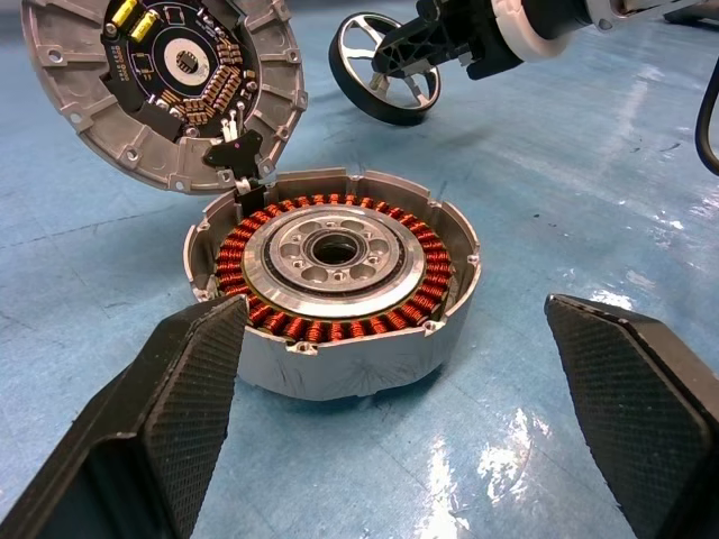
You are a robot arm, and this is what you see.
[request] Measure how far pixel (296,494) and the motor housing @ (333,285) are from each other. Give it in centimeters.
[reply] About 5.9 centimeters
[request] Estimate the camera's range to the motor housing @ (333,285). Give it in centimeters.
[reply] About 13.7 centimeters
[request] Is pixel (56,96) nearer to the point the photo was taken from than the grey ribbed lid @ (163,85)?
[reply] Yes
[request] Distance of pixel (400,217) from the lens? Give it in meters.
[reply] About 0.172 meters
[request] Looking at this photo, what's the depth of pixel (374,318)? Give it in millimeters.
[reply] About 131 millimeters
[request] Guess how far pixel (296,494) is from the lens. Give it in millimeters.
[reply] About 115 millimeters
